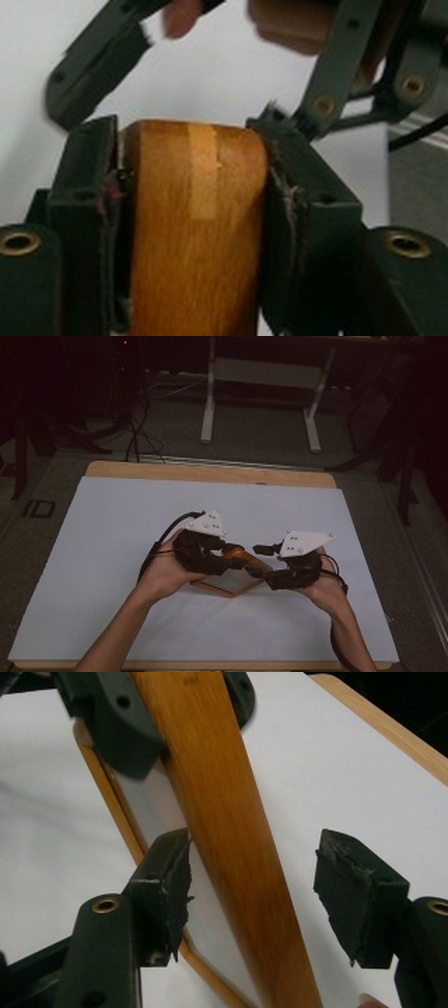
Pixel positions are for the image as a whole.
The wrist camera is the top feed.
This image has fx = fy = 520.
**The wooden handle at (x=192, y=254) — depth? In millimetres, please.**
approx. 85 mm

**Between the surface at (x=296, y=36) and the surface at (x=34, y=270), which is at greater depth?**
the surface at (x=296, y=36)

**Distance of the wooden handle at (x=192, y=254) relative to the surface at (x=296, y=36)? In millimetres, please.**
approx. 142 mm

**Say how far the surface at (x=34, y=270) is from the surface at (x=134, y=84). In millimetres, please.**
approx. 313 mm

